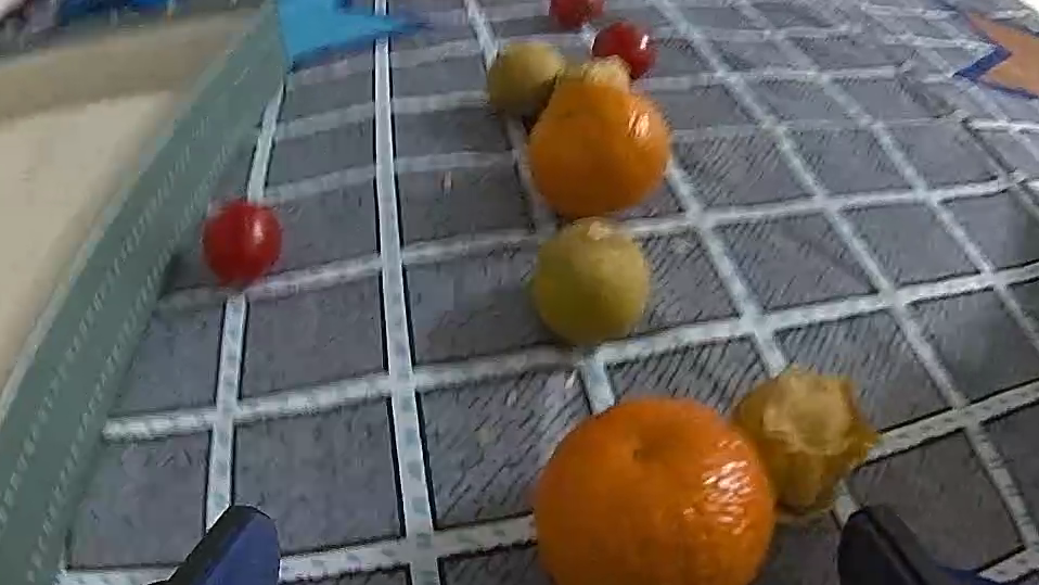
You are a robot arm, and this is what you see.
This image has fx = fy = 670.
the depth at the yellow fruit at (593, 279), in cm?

13.8

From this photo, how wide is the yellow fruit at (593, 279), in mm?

26

